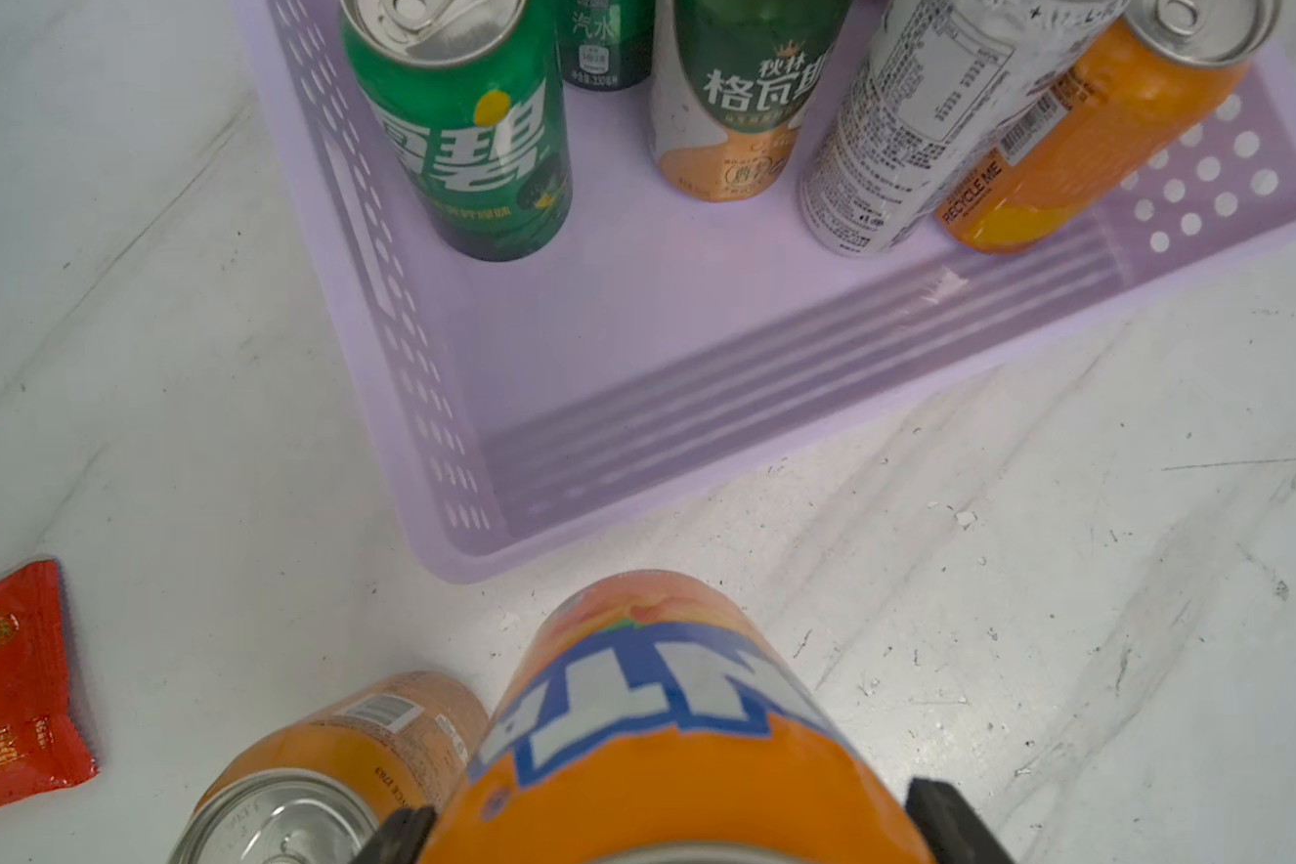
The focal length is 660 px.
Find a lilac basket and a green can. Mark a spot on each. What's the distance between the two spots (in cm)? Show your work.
Lilac basket: at (575, 384), depth ≈ 28.4 cm
Green can: at (452, 54), depth ≈ 18.3 cm
Difference in the image plane ≈ 8.1 cm
Depth difference = 28.4 − 18.3 = 10.1 cm
Distance = √(difference in the image plane² + depth difference²) = √(8.1² + 10.1²) = 12.9 cm
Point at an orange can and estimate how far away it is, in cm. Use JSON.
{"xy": [1168, 62], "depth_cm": 19.1}
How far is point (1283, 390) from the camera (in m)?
0.300
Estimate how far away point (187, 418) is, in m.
0.276
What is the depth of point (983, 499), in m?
0.288
